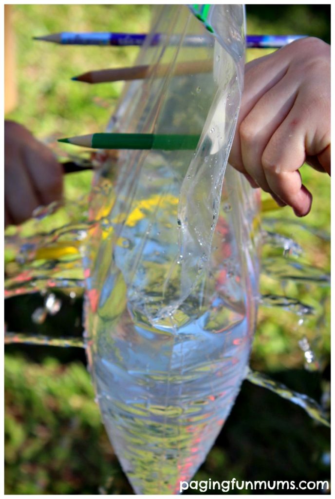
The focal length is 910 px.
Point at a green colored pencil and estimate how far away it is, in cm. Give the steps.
Location: (135, 141)
Opposite edges: (58, 140), (197, 141)
Apparent size = √((197 − 58)² + (141 − 140)²) = 139 px
Actual size ≈ 7.3 cm
Distance from the camera = focal length × actual size ÷ apparent size = 910 × 7.3 ÷ 139 = 47.8 cm
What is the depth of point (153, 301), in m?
0.48
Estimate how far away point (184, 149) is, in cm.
46.5
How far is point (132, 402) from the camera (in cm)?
50.3
